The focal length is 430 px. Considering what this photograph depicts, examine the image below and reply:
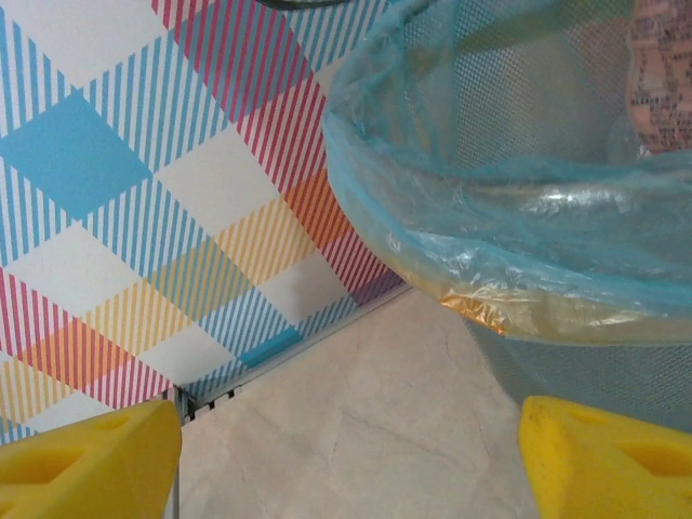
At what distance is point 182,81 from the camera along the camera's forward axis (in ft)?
1.17

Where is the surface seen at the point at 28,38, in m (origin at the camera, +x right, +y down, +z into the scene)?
(-0.230, -0.164, 0.311)

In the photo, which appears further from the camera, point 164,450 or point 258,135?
point 258,135

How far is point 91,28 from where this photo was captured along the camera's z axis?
1.042ft

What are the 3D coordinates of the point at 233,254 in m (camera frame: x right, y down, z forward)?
(-0.120, -0.007, 0.471)

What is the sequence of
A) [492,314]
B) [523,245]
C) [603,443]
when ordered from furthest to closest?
1. [492,314]
2. [523,245]
3. [603,443]

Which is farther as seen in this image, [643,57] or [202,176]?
[202,176]

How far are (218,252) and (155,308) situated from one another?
103mm

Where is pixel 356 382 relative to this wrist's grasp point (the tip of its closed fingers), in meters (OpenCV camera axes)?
(0.015, 0.093, 0.355)

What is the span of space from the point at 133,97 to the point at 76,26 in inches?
2.35

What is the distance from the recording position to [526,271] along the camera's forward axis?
16.2cm

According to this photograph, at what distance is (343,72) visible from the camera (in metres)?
0.25

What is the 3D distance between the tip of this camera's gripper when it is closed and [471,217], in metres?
0.09

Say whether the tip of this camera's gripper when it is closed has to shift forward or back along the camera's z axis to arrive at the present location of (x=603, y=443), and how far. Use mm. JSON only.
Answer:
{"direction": "back", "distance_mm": 25}

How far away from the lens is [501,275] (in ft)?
0.55

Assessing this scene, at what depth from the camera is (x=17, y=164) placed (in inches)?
14.06

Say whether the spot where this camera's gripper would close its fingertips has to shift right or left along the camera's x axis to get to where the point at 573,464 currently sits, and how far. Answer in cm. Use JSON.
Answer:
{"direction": "right", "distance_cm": 3.9}

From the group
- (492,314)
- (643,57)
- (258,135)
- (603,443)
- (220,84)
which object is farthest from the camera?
(258,135)

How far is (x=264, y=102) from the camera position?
1.265 feet

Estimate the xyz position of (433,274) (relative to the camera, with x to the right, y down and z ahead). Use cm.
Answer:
(4.0, 0.6, 18.6)

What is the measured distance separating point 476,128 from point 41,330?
19.02 inches

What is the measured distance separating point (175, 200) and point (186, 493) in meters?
0.31

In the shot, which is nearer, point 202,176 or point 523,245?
point 523,245

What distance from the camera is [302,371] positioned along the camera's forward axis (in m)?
0.49

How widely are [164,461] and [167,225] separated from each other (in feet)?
1.24

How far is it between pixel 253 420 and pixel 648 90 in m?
0.46

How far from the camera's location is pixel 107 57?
33.1 cm
